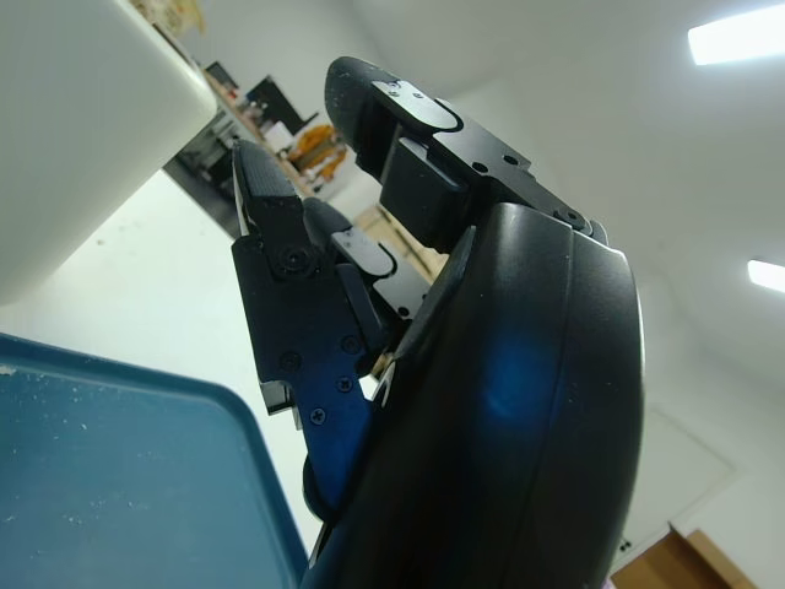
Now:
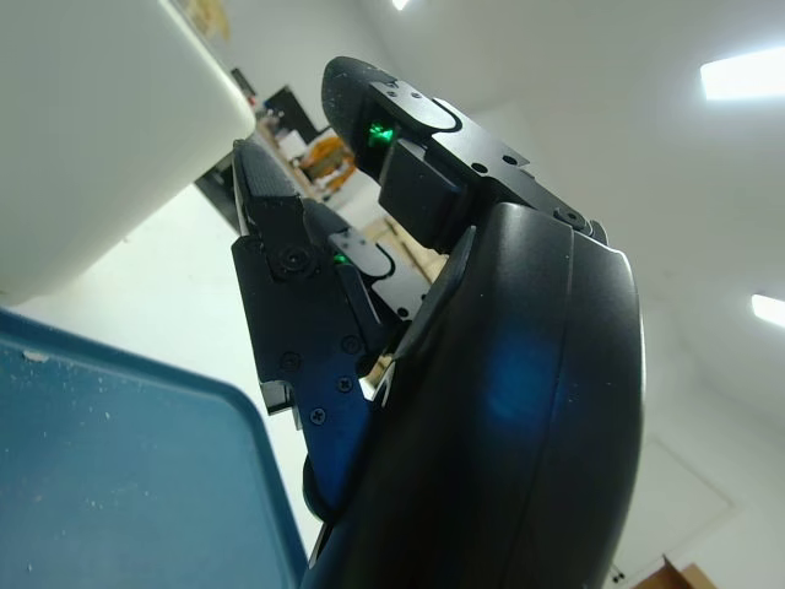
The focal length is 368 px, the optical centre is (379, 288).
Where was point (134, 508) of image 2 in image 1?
[117, 522]
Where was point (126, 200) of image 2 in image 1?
[85, 197]
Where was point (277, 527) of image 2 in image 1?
[275, 527]
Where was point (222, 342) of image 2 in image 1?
[209, 341]
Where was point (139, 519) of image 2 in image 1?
[123, 533]
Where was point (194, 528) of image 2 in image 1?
[184, 537]
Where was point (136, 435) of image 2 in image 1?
[117, 444]
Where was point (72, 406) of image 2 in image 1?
[44, 420]
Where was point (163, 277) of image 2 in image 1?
[143, 278]
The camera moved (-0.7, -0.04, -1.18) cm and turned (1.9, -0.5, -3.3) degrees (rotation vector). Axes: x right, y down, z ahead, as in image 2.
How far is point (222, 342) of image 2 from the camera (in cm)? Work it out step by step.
In image 1: (209, 341)
Lens distortion: small
Corrected for the turn = (209, 341) rotated by (-1.9, 0.5, 3.3) degrees = (209, 343)
Disparity in x = 209 - 222 = -13 px
Pixels from centre = 209 - 379 = -170 px
Depth = (focal length * move right - pixels from centre * move ahead) / disparity = (368 * (-0.7) - (-170) * (-1.18)) / (-13) = (-257.6 - 200.6) / (-13) = -458.2 / (-13) = 35.2 cm
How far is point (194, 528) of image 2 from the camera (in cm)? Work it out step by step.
In image 1: (184, 537)
Lens distortion: small
Corrected for the turn = (184, 537) rotated by (-1.9, 0.5, 3.3) degrees = (169, 542)
Disparity in x = 169 - 194 = -25 px
Pixels from centre = 169 - 379 = -210 px
Depth = (focal length * move right - pixels from centre * move ahead) / disparity = (368 * (-0.7) - (-210) * (-1.18)) / (-25) = (-257.6 - 247.8) / (-25) = -505.4 / (-25) = 20.2 cm
